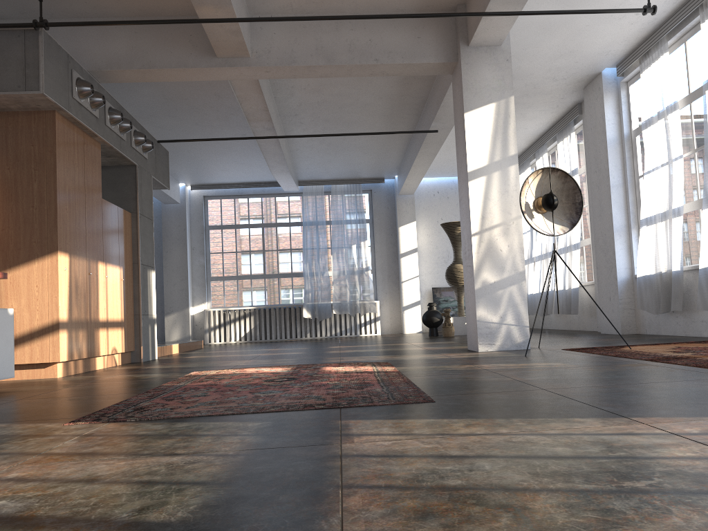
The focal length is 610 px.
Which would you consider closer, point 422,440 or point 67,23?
point 422,440

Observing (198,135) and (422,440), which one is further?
(198,135)

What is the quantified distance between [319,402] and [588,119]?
8.20 meters

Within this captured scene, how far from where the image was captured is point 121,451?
7.25ft

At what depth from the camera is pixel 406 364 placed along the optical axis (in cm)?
558

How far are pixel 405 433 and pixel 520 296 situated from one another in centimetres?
481

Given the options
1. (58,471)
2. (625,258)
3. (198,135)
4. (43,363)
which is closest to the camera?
(58,471)

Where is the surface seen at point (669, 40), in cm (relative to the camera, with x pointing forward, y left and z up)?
(781, -369, 304)

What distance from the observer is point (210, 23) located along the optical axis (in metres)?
5.83

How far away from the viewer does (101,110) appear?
7228 mm

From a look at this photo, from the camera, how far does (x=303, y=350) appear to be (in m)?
9.32

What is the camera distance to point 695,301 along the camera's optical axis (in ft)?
24.6

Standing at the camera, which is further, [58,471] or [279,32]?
[279,32]

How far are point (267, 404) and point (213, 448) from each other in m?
1.06

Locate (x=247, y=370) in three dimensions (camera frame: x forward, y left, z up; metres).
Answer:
(5.38, 1.16, -0.81)

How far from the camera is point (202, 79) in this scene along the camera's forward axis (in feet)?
23.8

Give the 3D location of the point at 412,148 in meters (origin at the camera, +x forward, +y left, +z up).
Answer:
(12.26, -0.65, 2.60)

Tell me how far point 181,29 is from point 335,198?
28.4ft

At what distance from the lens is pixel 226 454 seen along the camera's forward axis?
6.78 feet

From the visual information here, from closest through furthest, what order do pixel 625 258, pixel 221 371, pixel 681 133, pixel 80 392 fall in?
pixel 80 392, pixel 221 371, pixel 681 133, pixel 625 258

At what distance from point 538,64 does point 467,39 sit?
2301 mm

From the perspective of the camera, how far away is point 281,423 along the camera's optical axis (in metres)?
2.65

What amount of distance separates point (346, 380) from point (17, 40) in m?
4.61
